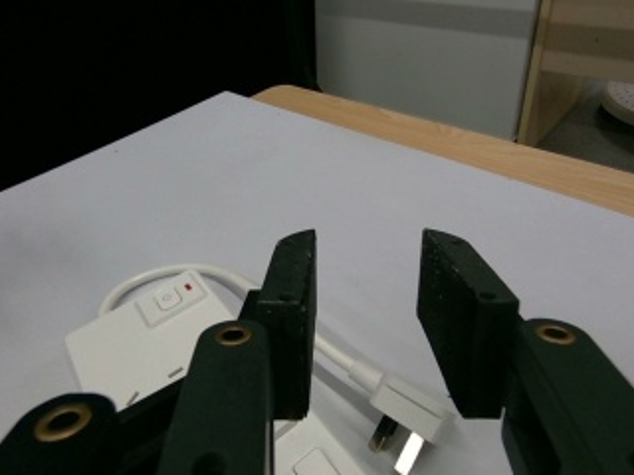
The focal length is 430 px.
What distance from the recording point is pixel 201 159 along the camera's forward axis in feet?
1.484

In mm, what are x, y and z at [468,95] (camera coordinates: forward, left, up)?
(1391, -497, 465)

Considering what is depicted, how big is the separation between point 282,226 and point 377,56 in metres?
1.335

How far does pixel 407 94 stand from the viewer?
4.972 ft

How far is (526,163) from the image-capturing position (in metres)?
0.409

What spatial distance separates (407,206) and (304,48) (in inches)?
40.86

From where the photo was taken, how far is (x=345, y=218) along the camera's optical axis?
1.135 feet

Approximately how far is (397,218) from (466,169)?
0.094 m

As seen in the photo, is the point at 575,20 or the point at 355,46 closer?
the point at 575,20

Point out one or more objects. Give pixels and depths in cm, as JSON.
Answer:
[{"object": "strip", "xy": [151, 335], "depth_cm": 24.5}, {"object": "plug", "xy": [403, 410], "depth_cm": 18.5}]

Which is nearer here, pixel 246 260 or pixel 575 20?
pixel 246 260

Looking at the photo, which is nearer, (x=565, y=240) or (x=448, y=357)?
(x=448, y=357)

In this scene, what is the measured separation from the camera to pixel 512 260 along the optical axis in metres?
0.288

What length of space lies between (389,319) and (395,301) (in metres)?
0.015

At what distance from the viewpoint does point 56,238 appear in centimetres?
37.4

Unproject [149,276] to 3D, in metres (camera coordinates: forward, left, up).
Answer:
(0.316, 0.121, -0.028)

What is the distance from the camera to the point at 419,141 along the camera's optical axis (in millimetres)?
464

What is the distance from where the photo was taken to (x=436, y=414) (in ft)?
0.587
